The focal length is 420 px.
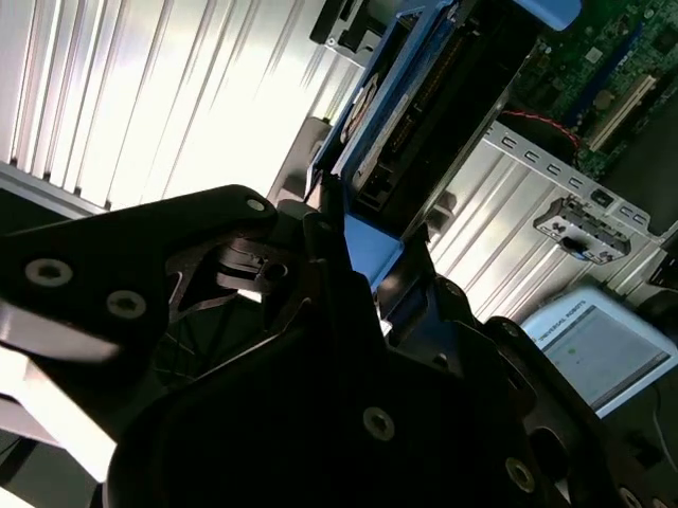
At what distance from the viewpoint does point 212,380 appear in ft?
0.223

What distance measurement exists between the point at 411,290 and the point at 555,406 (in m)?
0.047

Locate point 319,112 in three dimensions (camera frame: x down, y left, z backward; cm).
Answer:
(-15.8, 2.0, -47.5)

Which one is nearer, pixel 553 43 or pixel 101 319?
pixel 101 319

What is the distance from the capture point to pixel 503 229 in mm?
537

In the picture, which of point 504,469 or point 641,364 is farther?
point 641,364

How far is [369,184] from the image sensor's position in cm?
13.7

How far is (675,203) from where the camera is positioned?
35.5 centimetres

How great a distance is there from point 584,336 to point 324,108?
463 mm

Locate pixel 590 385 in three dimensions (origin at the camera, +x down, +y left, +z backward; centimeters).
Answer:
(20.1, -38.0, -62.3)

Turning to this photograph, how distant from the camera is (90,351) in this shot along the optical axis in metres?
0.063

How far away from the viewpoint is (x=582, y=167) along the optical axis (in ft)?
1.567

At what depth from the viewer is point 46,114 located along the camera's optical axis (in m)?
0.486

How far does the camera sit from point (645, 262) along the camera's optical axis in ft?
1.815

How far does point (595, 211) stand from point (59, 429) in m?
0.434

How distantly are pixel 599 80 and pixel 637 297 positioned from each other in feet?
1.040

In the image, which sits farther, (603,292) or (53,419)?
(603,292)

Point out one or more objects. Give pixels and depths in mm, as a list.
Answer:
- disk [408,101]: 132 mm
